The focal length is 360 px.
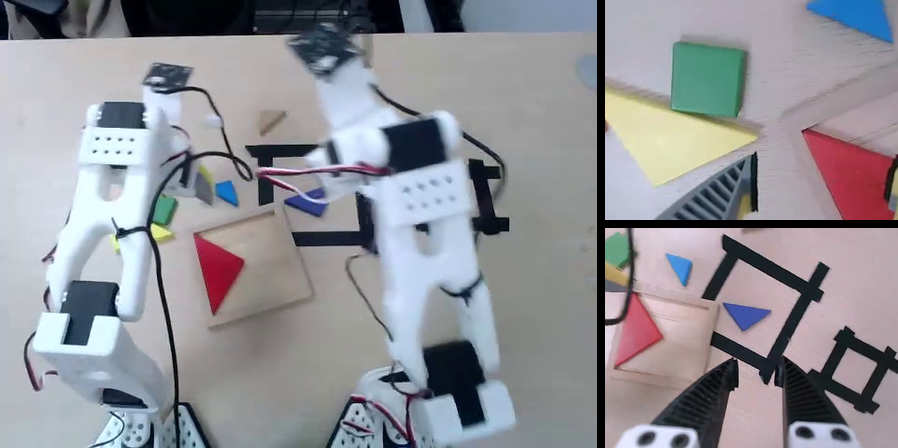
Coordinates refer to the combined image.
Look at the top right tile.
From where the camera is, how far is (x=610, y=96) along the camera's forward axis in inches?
7.46

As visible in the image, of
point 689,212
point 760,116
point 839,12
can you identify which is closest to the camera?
point 689,212

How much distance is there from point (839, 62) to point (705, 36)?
0.225 ft

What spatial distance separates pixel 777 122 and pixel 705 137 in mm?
39

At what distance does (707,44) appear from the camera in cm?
18.1

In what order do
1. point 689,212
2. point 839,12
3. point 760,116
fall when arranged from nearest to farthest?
1. point 689,212
2. point 839,12
3. point 760,116

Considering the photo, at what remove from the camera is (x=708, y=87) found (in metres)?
0.181

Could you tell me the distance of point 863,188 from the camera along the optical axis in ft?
0.654

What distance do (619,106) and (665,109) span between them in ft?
0.079

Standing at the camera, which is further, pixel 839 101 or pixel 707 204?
pixel 839 101

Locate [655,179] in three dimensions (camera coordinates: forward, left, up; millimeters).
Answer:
(206, 54, -39)

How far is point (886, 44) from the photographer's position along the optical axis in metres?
0.174

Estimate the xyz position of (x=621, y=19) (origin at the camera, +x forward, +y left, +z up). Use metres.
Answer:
(0.182, 0.064, 0.045)

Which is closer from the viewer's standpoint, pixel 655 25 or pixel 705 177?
pixel 655 25

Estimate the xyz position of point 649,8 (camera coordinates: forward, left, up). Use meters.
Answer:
(0.179, 0.049, 0.049)

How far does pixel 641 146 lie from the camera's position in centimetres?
20.2

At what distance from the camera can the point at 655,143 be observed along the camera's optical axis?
0.202 m

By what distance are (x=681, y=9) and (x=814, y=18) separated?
0.213 ft

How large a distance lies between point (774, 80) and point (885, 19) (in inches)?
2.41

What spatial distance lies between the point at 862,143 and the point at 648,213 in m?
0.132

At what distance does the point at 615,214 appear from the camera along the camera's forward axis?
0.221 meters

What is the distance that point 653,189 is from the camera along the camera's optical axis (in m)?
0.213
